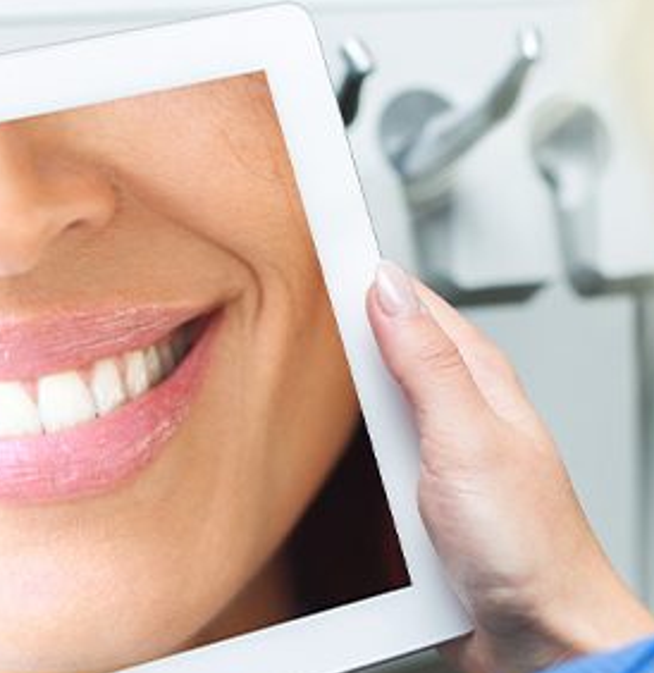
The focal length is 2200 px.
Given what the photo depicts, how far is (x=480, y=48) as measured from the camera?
1.12 meters

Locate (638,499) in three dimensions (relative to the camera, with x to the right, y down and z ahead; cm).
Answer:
(18, 10, 131)

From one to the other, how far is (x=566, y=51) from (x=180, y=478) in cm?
43

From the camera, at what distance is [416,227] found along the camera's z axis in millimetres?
1079

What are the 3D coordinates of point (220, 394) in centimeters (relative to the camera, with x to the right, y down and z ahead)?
(-4, 2, 84)

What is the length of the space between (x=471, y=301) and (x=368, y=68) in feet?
0.61

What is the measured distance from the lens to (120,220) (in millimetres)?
825

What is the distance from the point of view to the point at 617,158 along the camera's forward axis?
1115mm

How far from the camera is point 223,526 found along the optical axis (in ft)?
2.64

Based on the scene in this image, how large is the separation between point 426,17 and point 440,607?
42 cm

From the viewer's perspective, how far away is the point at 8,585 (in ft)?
2.51

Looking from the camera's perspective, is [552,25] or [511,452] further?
[552,25]

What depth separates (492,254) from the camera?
42.8 inches

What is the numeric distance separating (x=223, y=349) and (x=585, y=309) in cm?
65

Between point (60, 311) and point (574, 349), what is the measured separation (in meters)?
0.68

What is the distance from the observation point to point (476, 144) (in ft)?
3.43

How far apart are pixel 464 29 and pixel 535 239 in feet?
0.38

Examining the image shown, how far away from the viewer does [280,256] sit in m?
0.82

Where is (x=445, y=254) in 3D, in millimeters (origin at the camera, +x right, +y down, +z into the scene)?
(58, -40, 1079)

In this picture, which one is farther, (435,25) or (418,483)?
(435,25)
